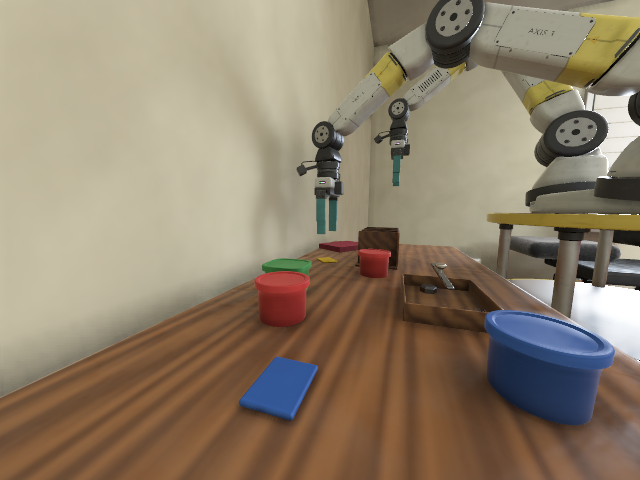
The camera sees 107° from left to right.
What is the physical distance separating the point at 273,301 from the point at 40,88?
30.9cm

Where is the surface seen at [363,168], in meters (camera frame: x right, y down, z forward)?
(0.420, -0.691, 2.293)

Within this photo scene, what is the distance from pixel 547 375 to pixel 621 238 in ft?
9.027

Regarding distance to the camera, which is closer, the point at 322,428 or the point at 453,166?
the point at 322,428

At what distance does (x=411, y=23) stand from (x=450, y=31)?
8.370ft

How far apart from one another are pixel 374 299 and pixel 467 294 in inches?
6.63

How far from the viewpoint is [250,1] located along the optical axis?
1.699 feet

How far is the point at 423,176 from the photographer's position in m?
2.621

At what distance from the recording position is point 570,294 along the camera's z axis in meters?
0.442

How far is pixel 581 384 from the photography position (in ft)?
0.527

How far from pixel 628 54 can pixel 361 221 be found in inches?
77.50

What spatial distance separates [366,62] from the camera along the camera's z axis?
2.159 metres

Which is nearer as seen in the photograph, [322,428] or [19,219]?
[322,428]

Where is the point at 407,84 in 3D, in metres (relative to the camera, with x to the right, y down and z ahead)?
(0.946, -1.682, 2.567)

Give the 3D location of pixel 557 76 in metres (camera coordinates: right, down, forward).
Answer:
(0.444, -0.306, 0.444)

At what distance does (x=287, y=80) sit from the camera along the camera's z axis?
2.299 ft

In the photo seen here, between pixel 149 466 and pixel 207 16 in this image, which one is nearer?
pixel 149 466

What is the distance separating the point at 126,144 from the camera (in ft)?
0.972

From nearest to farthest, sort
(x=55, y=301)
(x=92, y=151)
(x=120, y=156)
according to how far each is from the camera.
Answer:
(x=55, y=301), (x=92, y=151), (x=120, y=156)

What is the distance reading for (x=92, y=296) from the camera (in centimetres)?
27.0

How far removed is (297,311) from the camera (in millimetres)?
307

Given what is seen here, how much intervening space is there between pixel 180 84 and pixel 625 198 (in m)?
0.748

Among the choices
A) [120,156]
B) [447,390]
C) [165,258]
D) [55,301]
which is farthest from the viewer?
[165,258]
